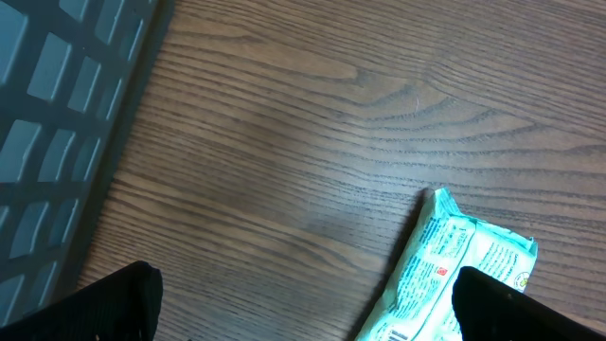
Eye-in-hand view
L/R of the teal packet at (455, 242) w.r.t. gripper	Right.
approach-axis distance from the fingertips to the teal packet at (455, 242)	7.6 centimetres.
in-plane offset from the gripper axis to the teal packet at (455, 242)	9.2 centimetres to the right, 4.6 centimetres down.
